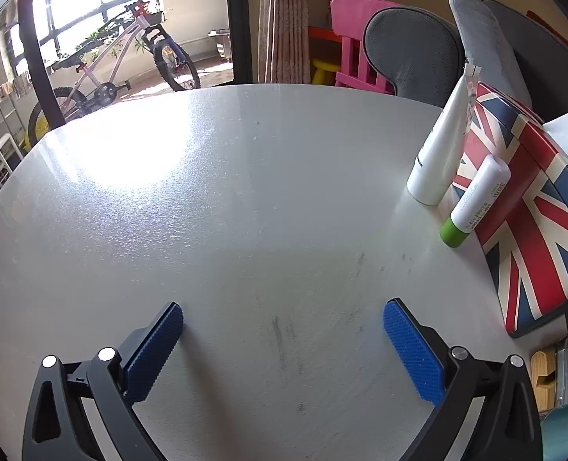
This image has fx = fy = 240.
Judging by eye, the point at (x=339, y=241) is 14.0 cm from the camera.
The distance of the point at (x=261, y=126) from the point at (x=236, y=249) is about 14.2 cm.
The point at (x=261, y=126) is at a depth of 22.2 cm.
The distance from the camera to the point at (x=287, y=150) exceeds that to the point at (x=426, y=243) by 5.7 cm.
Measured from the camera, the point at (x=148, y=317) is 11.0 cm away.
The estimated depth of the point at (x=185, y=270) from the camera is 12.9 cm.
Seen from the camera, the point at (x=236, y=249) lies at a depth of 13.8 cm.
